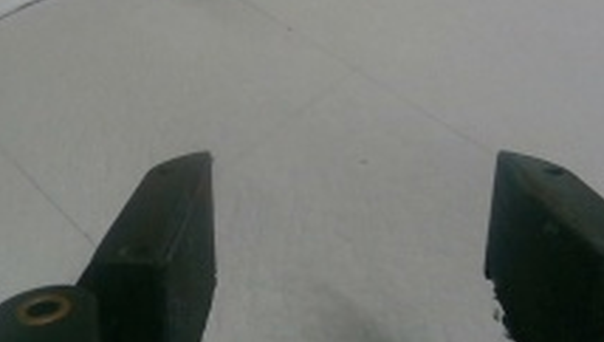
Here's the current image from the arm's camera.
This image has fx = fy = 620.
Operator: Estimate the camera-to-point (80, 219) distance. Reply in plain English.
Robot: Point (80, 219) is at a depth of 152 mm.
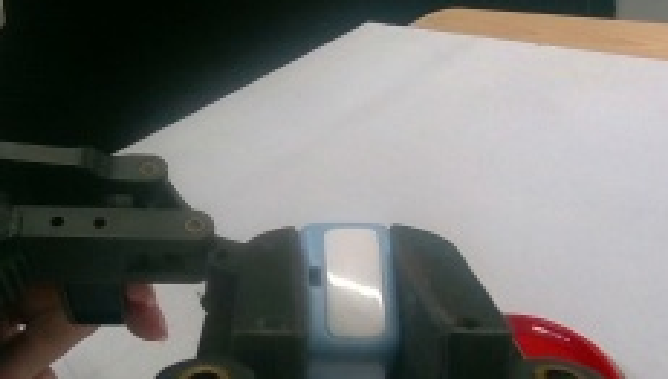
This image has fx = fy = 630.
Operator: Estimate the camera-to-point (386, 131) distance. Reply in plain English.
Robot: Point (386, 131) is at a depth of 427 mm.
